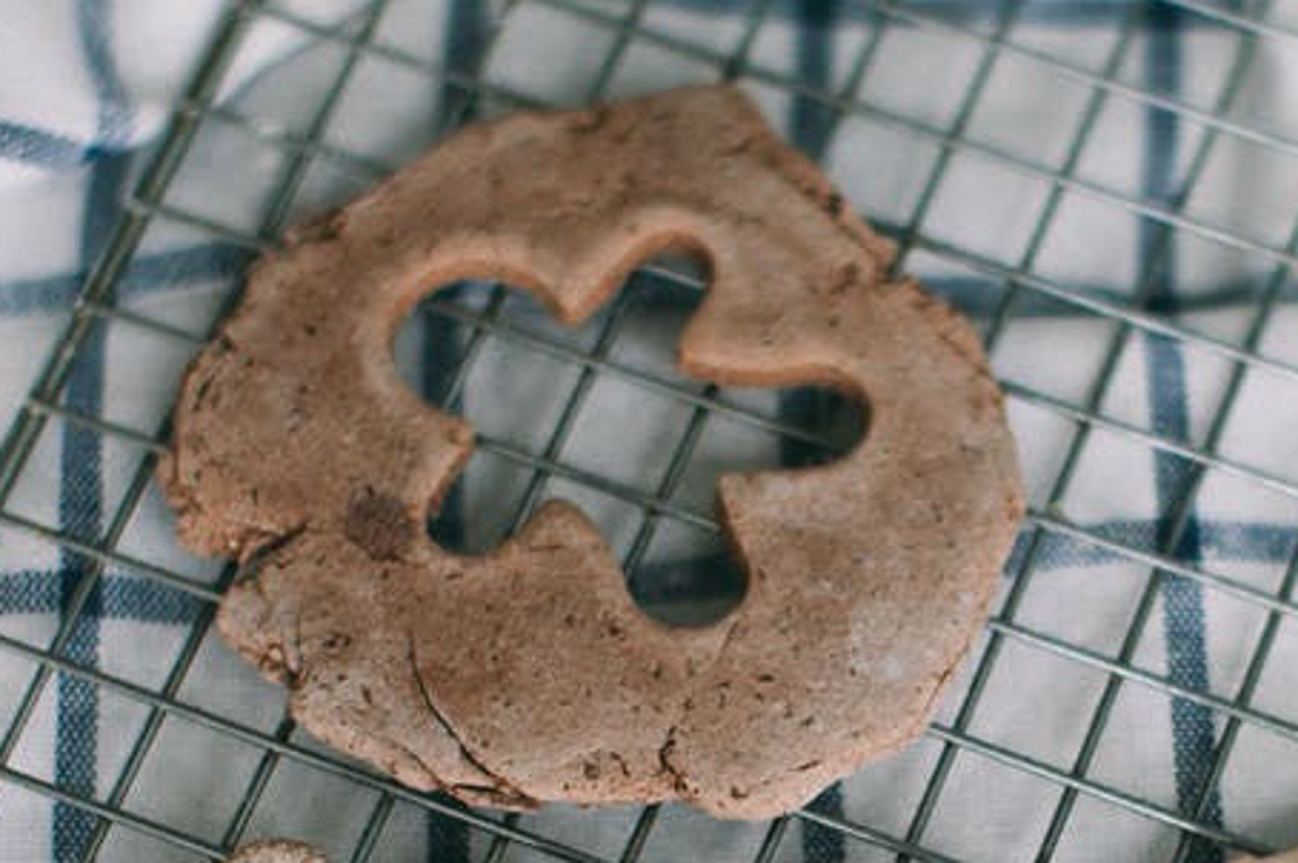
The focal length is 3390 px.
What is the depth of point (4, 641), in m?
0.43
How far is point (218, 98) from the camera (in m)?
0.46
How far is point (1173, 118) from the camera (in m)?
0.48
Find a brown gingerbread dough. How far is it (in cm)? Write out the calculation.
Pixel: (556, 590)
Opposite edges: (172, 444), (1016, 512)
Size in the image = sqrt((1016 - 172)^2 + (512 - 444)^2) = 847 px
Real size ≈ 10.7 cm
Depth = focal length * real size / size in the image = 3390 * 10.7 / 847 = 42.8 cm
